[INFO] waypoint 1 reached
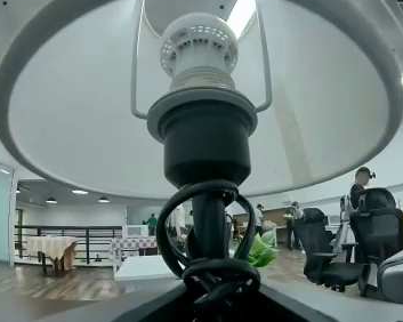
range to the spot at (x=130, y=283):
73 centimetres
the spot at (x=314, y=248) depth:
141 centimetres
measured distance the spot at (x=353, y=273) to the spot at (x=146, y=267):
172 centimetres
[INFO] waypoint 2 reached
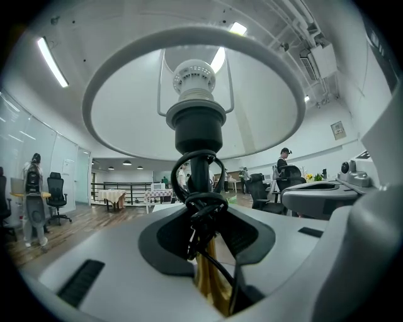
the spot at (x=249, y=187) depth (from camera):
173 centimetres
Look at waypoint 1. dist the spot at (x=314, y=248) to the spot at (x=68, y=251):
427 centimetres
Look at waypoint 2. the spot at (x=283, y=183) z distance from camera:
99 centimetres
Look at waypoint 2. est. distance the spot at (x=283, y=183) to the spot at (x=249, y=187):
79 centimetres
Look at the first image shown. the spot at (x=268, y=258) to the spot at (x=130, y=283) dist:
73 centimetres
